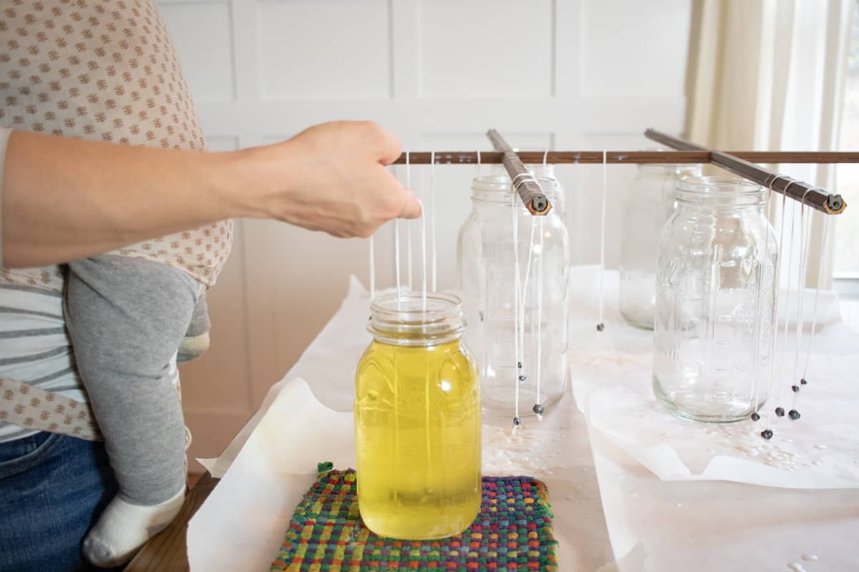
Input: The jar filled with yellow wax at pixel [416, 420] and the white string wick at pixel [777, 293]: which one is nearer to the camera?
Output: The jar filled with yellow wax, by the look of it.
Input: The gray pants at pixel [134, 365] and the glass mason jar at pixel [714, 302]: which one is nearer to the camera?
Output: The gray pants, by the look of it.
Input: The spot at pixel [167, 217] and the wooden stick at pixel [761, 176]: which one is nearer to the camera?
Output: The spot at pixel [167, 217], by the look of it.
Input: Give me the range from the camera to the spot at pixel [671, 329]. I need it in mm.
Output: Close to 1121 millimetres.
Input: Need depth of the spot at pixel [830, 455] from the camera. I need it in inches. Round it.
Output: About 40 inches from the camera.
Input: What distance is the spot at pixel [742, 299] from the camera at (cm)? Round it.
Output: Approximately 111 centimetres.
